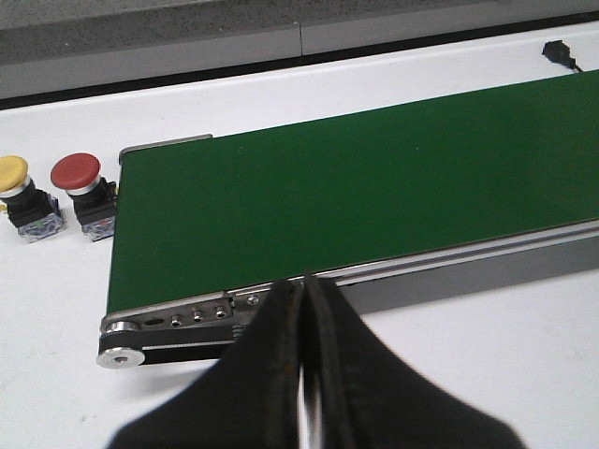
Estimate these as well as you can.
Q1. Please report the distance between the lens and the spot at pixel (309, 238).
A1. 319 mm, roughly.

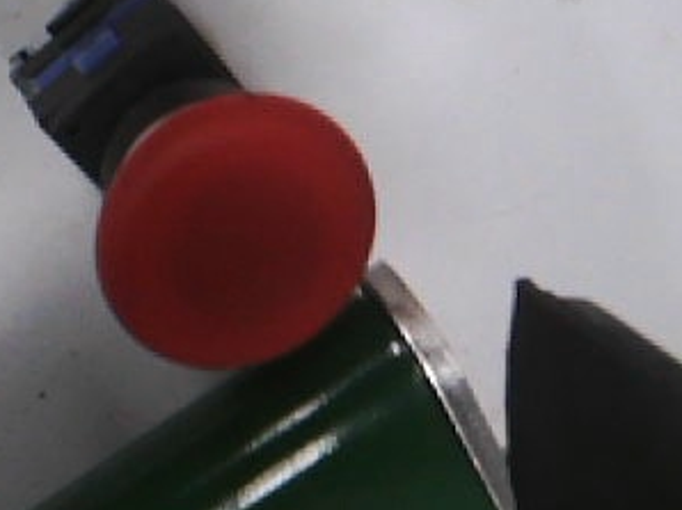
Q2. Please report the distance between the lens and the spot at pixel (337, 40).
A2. 221 mm, roughly.

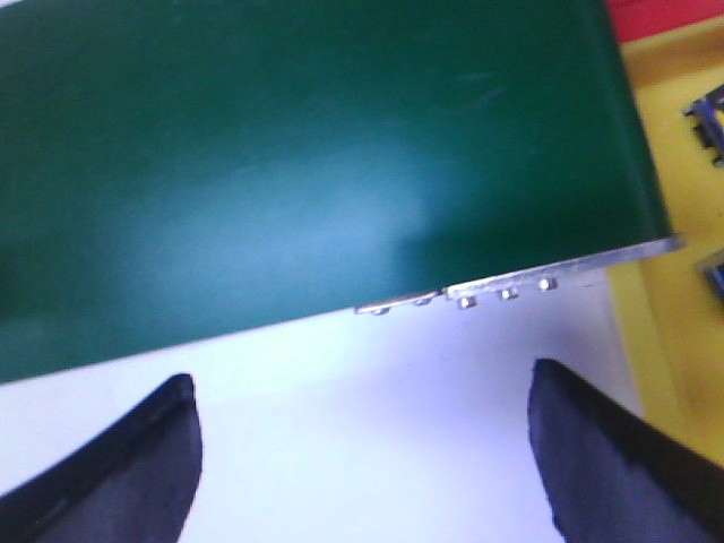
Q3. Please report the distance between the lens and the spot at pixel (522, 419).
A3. 257 mm, roughly.

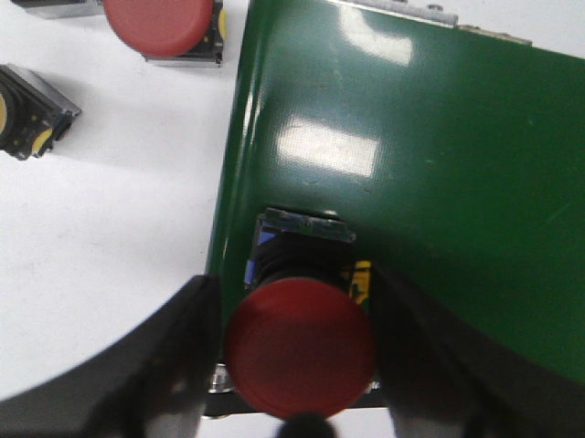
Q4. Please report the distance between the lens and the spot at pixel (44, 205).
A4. 243 mm, roughly.

